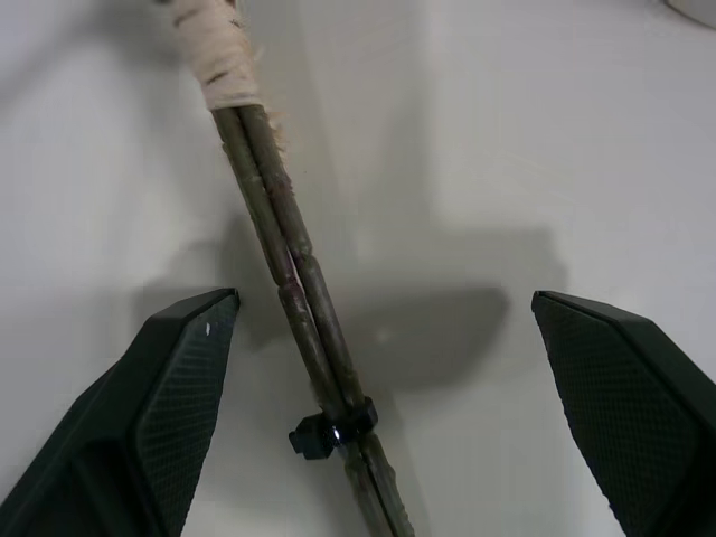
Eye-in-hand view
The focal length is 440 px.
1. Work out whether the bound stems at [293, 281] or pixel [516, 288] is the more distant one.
pixel [516, 288]
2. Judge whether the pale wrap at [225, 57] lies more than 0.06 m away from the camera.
yes
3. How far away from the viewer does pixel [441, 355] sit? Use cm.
11.0 cm
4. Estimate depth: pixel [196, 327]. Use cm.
7.6 cm
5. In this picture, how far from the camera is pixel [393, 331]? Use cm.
10.9 cm
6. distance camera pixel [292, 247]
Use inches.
3.4 in
